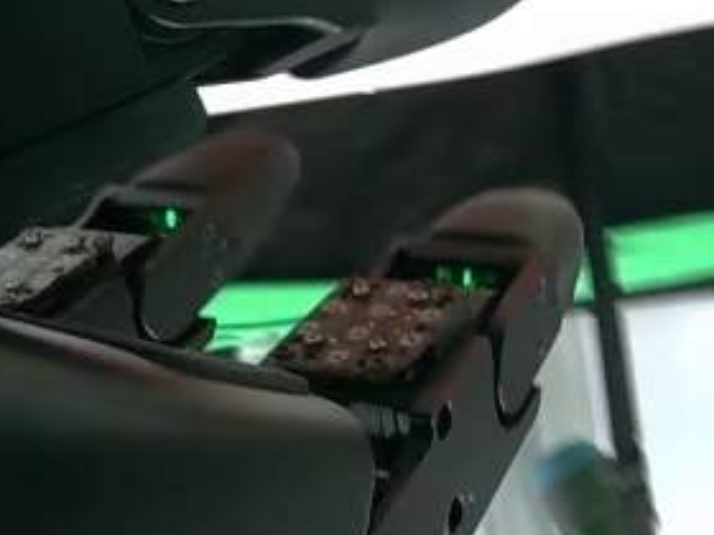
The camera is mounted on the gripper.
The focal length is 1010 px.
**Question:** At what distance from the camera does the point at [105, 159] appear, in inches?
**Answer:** 4

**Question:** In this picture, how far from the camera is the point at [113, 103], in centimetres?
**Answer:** 9

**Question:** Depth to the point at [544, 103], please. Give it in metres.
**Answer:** 0.86

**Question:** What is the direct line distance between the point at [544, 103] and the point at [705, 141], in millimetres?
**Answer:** 140

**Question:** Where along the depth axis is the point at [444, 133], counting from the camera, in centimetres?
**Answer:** 86

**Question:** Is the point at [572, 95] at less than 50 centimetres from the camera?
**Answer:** no

